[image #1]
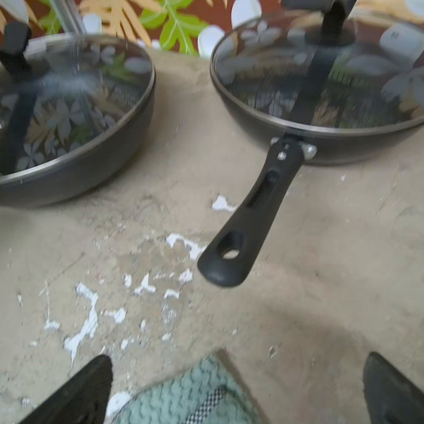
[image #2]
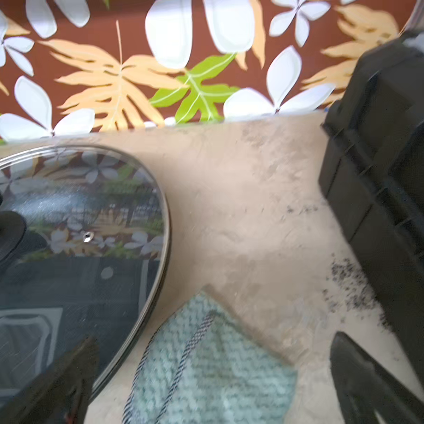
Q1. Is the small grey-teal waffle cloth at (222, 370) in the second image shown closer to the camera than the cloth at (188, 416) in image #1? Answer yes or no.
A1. no

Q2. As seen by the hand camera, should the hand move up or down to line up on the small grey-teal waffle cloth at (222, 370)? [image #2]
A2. down

